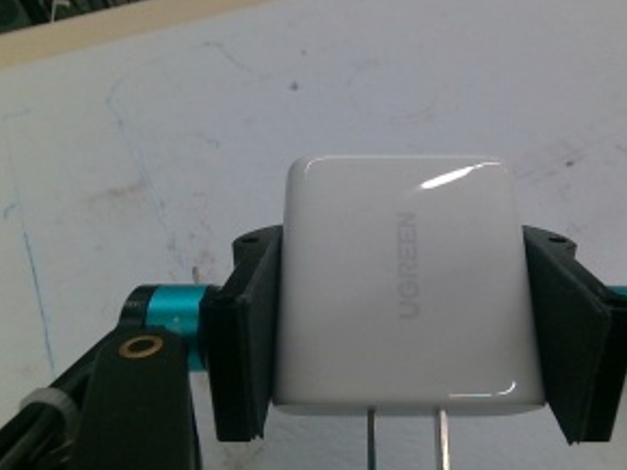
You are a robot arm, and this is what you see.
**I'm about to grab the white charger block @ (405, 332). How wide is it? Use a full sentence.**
From the image, the width of the white charger block @ (405, 332) is estimated at 0.050 metres.

